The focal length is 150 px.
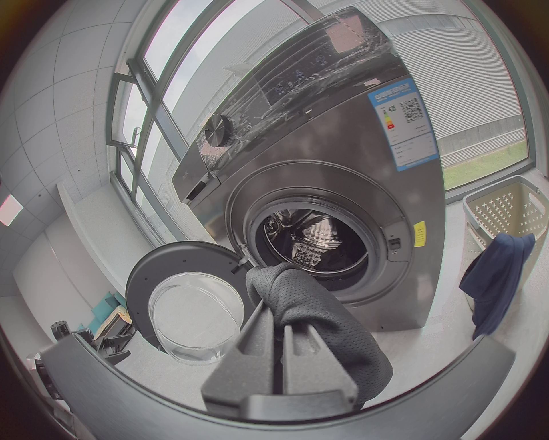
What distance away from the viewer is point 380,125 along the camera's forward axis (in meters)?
0.14

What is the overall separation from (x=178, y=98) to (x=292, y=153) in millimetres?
1631

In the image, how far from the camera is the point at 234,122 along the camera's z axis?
0.22 meters

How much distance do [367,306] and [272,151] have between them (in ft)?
1.52

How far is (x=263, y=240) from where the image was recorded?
45.0 cm

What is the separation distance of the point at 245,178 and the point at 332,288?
37.5 cm

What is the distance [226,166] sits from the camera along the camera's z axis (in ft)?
0.92

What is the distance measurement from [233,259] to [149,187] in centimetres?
269.2

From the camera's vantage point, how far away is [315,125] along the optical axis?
18.0 centimetres

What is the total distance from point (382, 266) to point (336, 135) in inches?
10.76

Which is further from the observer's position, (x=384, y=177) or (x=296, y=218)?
(x=296, y=218)

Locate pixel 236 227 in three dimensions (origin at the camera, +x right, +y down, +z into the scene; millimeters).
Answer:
(-106, 21, 398)

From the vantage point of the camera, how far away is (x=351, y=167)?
0.636 feet

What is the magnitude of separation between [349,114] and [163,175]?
2.34m

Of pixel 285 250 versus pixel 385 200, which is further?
pixel 285 250

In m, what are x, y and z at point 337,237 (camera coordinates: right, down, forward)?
(0.260, 0.075, 0.585)

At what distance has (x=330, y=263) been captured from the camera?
1.647 ft

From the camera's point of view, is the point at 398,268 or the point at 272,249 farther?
the point at 272,249

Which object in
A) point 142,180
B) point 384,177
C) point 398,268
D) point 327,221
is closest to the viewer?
point 384,177

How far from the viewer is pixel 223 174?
0.976ft

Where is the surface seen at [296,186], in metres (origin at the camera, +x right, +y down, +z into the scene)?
(0.037, -0.058, 0.259)

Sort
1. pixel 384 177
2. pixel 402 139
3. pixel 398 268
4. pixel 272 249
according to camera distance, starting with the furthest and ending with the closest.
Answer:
pixel 272 249 → pixel 398 268 → pixel 384 177 → pixel 402 139

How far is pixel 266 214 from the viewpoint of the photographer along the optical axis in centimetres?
31.6
